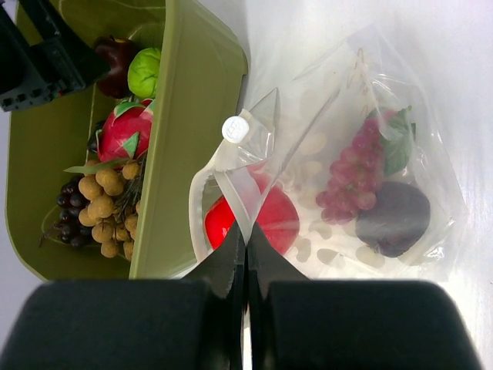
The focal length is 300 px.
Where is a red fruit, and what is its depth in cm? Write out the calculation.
Location: (119, 52)
Endpoints: (106, 94), (118, 39)
Span in the image = √((118 − 106)² + (94 − 39)²) = 56 px
Physical span ≈ 8.1 cm
Depth = focal length × physical span / span in the image = 300 × 8.1 / 56 = 43.4 cm
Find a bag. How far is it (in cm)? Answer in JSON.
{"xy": [343, 140], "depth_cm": 32.1}
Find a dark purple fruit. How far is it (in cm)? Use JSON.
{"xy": [62, 200], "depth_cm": 42.7}
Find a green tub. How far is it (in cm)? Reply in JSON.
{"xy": [202, 71], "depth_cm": 30.3}
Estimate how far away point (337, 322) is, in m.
0.032
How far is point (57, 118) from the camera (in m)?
0.443
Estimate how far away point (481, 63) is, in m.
0.279
